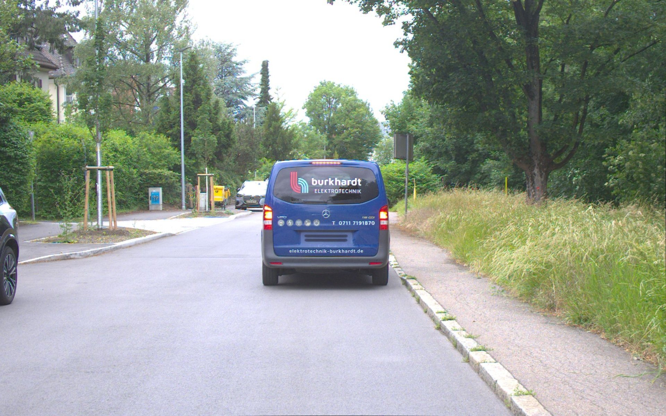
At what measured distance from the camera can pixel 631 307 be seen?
35.3ft

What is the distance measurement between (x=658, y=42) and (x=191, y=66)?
33772 mm

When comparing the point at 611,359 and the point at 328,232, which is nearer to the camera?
the point at 611,359

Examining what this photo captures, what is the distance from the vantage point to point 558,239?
1364 cm

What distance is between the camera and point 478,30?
1496 inches

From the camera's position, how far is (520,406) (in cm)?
786

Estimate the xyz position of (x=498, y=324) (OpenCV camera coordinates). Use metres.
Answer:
(1.71, 1.22, 12.10)

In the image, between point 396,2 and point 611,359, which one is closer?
point 611,359

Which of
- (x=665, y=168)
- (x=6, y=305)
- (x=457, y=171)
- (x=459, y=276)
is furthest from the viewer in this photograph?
(x=457, y=171)

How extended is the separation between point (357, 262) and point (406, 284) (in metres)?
1.78

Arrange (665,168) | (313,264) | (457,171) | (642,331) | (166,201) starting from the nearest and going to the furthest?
(642,331) < (313,264) < (665,168) < (166,201) < (457,171)

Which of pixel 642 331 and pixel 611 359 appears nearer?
pixel 611 359

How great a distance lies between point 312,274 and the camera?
1648 cm

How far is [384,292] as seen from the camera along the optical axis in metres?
16.7

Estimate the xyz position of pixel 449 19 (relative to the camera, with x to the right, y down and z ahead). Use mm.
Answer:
(3875, -5996, 38924)

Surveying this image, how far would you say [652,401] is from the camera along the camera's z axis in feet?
26.0

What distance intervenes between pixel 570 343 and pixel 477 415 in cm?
314

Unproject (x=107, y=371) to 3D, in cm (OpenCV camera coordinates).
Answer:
(-182, 136, 967)

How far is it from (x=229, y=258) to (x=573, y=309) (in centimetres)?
1246

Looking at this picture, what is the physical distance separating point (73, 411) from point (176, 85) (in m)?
66.2

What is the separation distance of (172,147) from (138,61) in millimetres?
9259

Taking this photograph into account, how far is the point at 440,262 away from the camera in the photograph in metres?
22.6

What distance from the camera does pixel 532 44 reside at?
36.6 metres
